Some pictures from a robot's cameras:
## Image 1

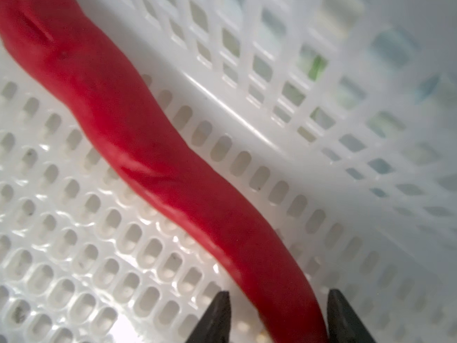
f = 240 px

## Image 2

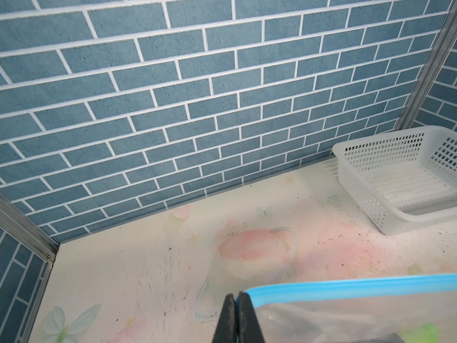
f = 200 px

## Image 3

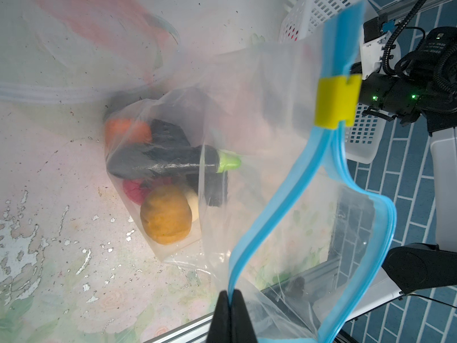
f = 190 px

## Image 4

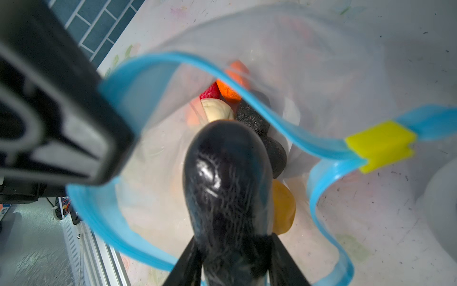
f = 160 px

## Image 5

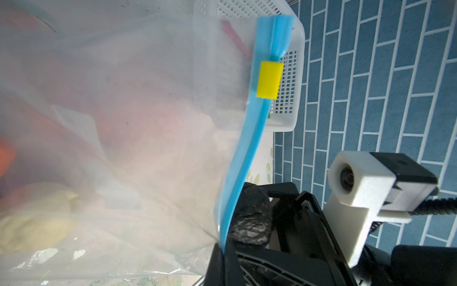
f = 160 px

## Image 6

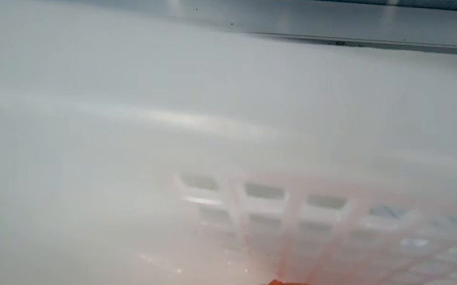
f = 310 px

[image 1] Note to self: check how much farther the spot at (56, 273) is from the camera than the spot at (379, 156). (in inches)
2.0
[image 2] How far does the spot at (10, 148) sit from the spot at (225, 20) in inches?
18.5
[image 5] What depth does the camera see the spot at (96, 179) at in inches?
9.7
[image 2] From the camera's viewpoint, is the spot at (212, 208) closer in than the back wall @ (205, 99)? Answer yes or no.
No
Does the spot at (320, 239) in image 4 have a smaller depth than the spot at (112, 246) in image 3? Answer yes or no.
Yes
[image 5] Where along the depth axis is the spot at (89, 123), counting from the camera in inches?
9.1
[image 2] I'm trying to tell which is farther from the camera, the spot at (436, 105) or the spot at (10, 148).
spot at (436, 105)
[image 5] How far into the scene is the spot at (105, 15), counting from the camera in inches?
9.0
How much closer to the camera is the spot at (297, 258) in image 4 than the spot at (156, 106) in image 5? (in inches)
3.1
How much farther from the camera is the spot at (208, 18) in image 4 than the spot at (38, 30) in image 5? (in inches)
7.2
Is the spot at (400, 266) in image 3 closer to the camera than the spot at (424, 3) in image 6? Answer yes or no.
No
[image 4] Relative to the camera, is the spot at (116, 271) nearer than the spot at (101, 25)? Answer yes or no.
Yes
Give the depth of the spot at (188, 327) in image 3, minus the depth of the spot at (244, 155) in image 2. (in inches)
-7.5
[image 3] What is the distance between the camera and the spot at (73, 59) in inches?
10.3
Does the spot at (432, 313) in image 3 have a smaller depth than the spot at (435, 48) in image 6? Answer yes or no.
No
